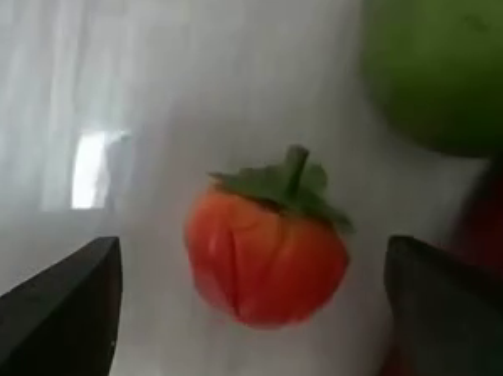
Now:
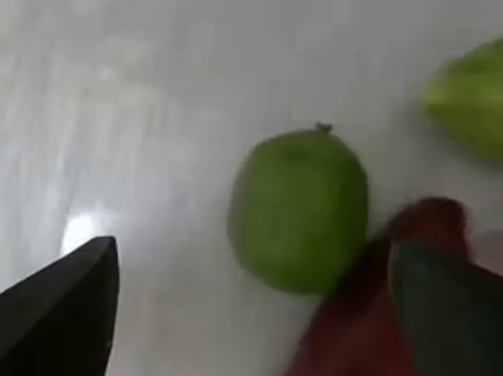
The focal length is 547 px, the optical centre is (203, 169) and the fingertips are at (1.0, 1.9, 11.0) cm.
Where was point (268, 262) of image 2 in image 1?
[423, 93]
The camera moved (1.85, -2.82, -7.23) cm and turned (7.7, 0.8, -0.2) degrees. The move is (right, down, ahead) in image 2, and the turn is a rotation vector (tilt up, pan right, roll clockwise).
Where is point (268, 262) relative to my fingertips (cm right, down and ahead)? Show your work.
Match in image 1: (423, 93)
Lens distortion: small
Corrected for the turn = (423, 93) rotated by (-7.7, -0.8, 0.2) degrees = (412, 168)
Disparity in x = 412 - 268 = 144 px
Pixels from centre = 412 - 203 = 209 px
Depth = (focal length * move right - pixels from centre * move ahead) / disparity = (547 * 1.85 - 209 * (-7.23)) / 144 = (1011.95 - (-1511.07)) / 144 = 2523.02 / 144 = 17.5 cm
Right of the camera = (x - centre x) * depth / focal length = (268 - 203) * 17.5 / 547 = 2.1 cm
Down from the camera = (y - centre y) * depth / focal length = (262 - 169) * 17.5 / 547 = 3.0 cm
Offset = (right, down, depth) - fingertips = (2.1, 3.0, 17.5) - (1.0, 1.9, 11.0) = (1.1, 1.1, 6.5) cm
Between the fingers? no
